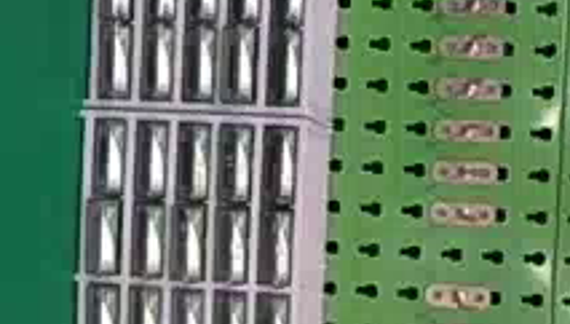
Estimate how far from the lens the point at (346, 100) is. [centimetres] Reply in plain English. Answer: The point at (346, 100) has a depth from the camera of 70.1 centimeters.
Which is farther away in this picture, the point at (60, 245) or the point at (405, 105)? Reply in plain English. Answer: Between the point at (60, 245) and the point at (405, 105), the more distant from the lens is the point at (405, 105).
Kindly provide the distance between the point at (113, 49) and the point at (97, 92). [centimetres] Reply in plain English. Answer: The point at (113, 49) and the point at (97, 92) are 4.5 centimeters apart.
